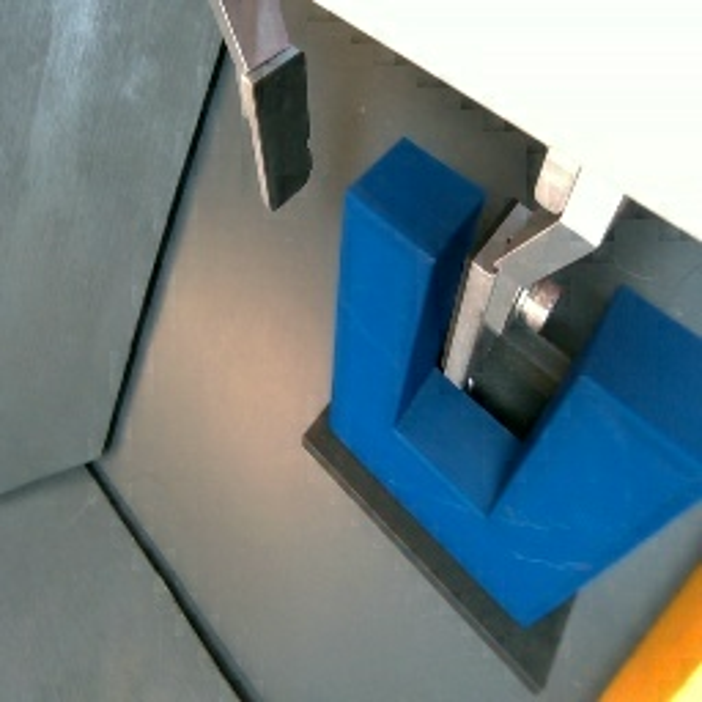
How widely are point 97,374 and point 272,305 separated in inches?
5.49

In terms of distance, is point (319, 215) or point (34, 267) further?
point (34, 267)

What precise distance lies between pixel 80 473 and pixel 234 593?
0.484 ft

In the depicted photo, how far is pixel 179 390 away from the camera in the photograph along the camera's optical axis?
28.4 cm

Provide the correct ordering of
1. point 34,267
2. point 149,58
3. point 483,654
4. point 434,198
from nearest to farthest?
point 434,198 < point 483,654 < point 149,58 < point 34,267

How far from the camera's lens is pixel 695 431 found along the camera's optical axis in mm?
92

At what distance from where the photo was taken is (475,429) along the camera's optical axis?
0.536 feet

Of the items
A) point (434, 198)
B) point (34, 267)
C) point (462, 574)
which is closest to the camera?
point (434, 198)

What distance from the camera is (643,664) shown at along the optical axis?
0.533ft

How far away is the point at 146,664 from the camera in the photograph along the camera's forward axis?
0.881ft

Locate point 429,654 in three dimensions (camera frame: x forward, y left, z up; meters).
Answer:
(0.214, -0.043, -0.115)

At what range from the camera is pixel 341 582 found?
23.5 cm

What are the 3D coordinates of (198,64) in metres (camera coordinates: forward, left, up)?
(0.247, 0.084, 0.125)

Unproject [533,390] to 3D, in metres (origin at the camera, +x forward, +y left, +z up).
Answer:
(0.179, -0.080, -0.013)

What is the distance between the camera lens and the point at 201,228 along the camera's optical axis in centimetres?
26.9

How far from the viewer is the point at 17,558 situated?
0.963 ft

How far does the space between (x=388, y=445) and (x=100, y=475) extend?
0.262m

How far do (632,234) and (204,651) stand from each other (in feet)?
0.959

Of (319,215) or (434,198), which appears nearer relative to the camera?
(434,198)

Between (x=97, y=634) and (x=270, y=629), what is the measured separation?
4.60 inches

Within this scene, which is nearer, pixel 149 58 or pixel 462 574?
pixel 462 574

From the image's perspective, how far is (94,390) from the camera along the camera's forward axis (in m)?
0.296

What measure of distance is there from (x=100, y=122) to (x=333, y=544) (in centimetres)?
22.5
